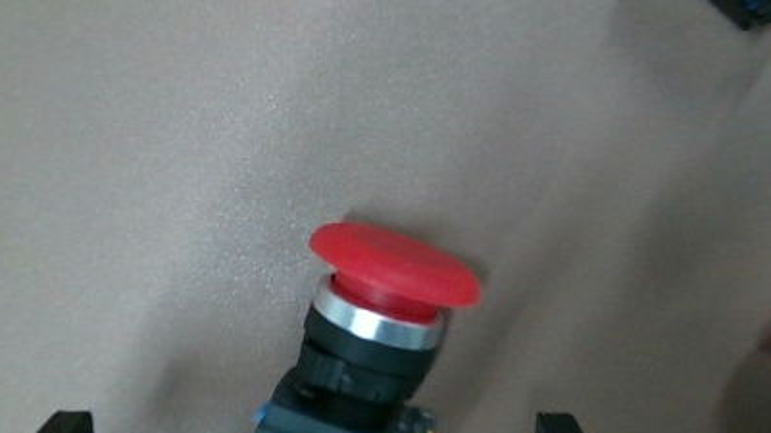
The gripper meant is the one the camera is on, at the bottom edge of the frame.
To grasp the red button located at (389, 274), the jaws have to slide right.
